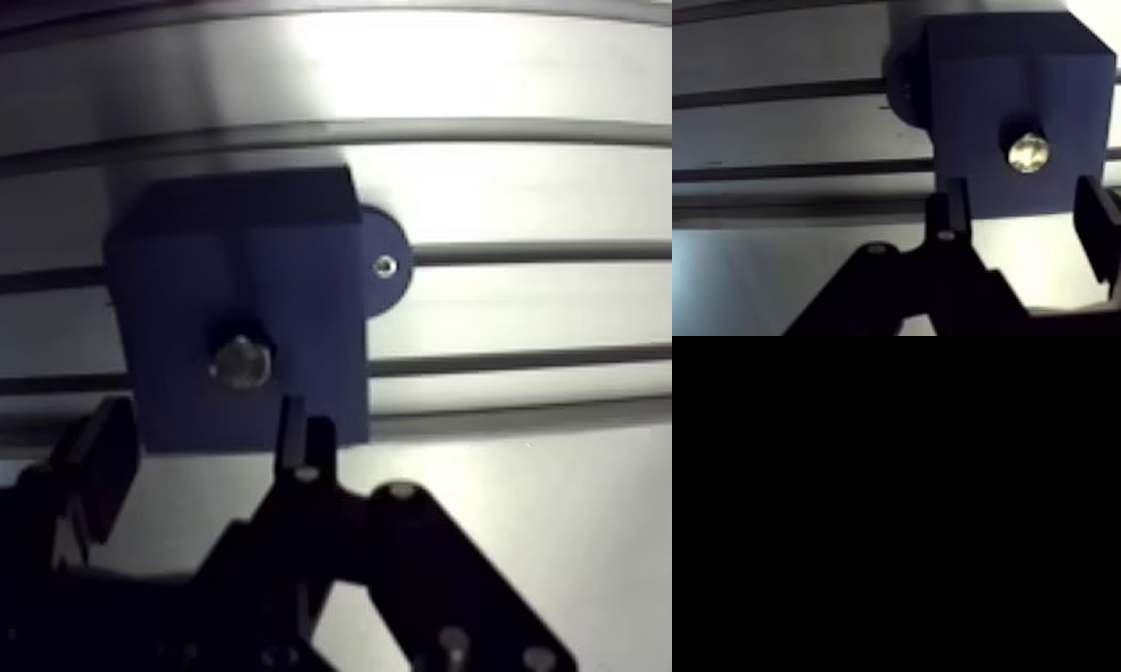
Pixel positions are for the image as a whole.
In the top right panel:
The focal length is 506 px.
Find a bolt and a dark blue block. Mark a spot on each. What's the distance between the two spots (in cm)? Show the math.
Bolt: at (1027, 151), depth ≈ 19.7 cm
Dark blue block: at (1018, 79), depth ≈ 19.1 cm
Difference in the image plane ≈ 2.8 cm
Depth difference = 19.7 − 19.1 = 0.6 cm
Total distance = √(difference in the image plane² + depth difference²) = √(2.8² + 0.6²) = 2.9 cm
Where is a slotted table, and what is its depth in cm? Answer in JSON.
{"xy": [748, 38], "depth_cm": 24.9}
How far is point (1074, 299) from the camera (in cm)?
33.6
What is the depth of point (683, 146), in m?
0.278
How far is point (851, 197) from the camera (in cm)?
30.1
